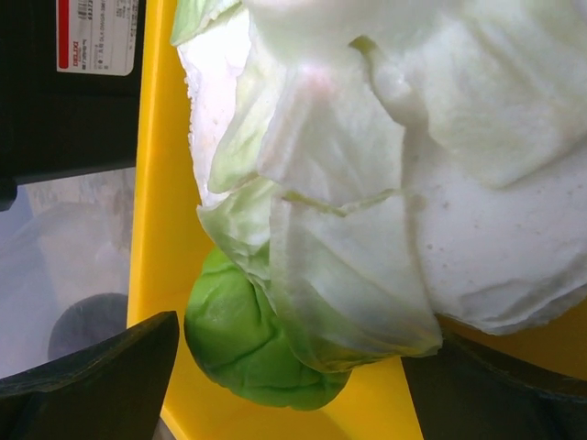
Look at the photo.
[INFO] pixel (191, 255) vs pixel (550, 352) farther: Pixel (191, 255)
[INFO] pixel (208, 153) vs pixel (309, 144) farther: Pixel (208, 153)
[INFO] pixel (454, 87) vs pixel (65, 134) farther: Pixel (65, 134)
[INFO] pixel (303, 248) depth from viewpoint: 69 mm
